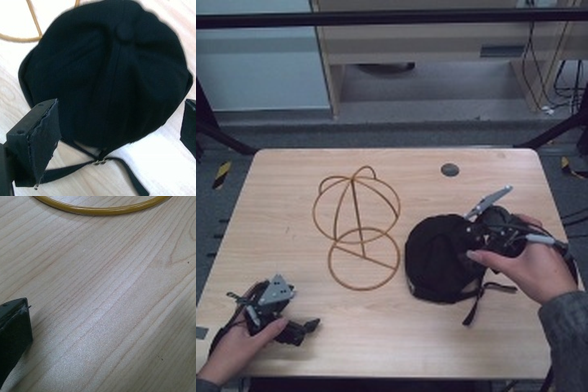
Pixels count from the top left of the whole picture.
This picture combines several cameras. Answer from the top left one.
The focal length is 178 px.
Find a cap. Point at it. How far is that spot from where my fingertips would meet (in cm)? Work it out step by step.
Where the fingertips would meet: at (119, 108), depth ≈ 11.2 cm
Cap: at (113, 73), depth ≈ 14.4 cm
Ahead = object depth − fingertip depth = 14.4 − 11.2 = 3.2 cm
Right of the fingertips ≈ -0.3 cm
Down from the fingertips ≈ -2.6 cm
Straight-line distance = √(ahead² + right² + down²) = √(3.2² + (-0.3)² + (-2.6)²) = 4.1 cm
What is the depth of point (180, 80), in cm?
17.8
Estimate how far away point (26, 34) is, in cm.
24.9
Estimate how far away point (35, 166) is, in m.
0.069
